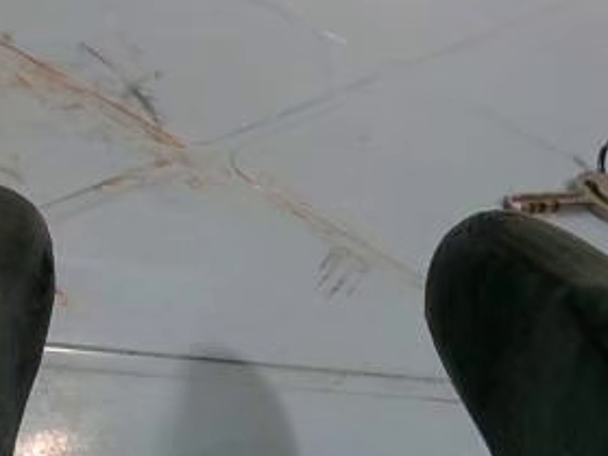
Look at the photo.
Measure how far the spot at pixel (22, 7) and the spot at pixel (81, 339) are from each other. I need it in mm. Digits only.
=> 141
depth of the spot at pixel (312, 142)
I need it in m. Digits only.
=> 0.244
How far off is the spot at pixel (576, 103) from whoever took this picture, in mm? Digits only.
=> 342
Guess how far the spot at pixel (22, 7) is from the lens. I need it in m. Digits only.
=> 0.253
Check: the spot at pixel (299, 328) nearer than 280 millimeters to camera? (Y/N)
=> Y
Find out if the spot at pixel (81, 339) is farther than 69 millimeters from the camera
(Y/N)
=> Y
